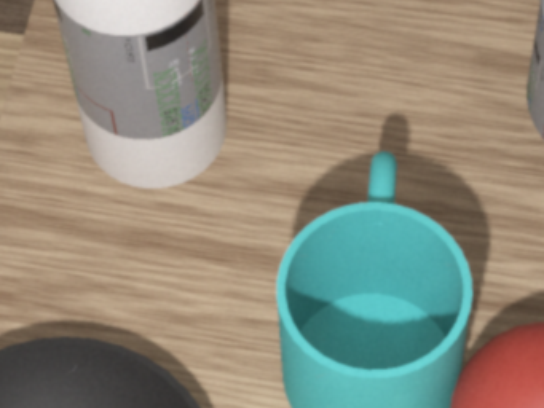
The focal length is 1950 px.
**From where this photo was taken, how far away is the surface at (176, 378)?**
Approximately 30 inches.

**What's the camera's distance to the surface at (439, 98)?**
That's 32 inches.

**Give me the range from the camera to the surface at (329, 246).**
29 inches, roughly.

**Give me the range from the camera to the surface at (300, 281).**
Maybe 29 inches.

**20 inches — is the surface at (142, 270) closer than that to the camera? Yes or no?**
No.

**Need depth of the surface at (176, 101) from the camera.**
I'd estimate 29 inches.

